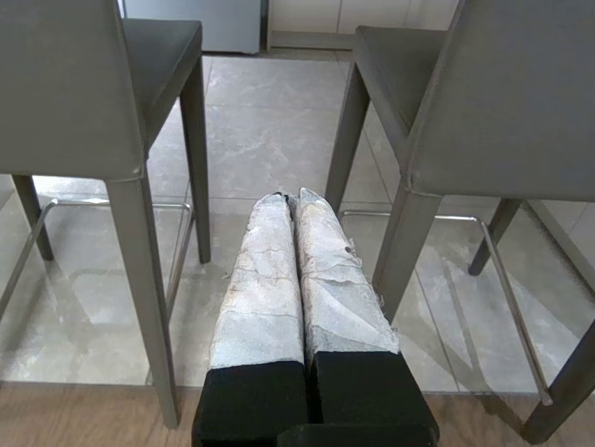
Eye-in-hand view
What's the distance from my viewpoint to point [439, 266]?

Point [439, 266] lies at roughly 117.2 centimetres from the camera.

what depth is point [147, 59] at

From the viewpoint of this photo, point [147, 59] is 58.6 centimetres away.

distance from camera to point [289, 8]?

The image puts point [289, 8] at a depth of 212.2 centimetres.

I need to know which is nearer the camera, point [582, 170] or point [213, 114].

Comparing point [582, 170] and point [213, 114], the smaller distance from the camera belongs to point [582, 170].

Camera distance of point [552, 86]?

Point [552, 86] has a depth from the camera of 41.6 centimetres.

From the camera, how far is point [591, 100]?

Seen from the camera, point [591, 100] lies at a depth of 42.5 centimetres.

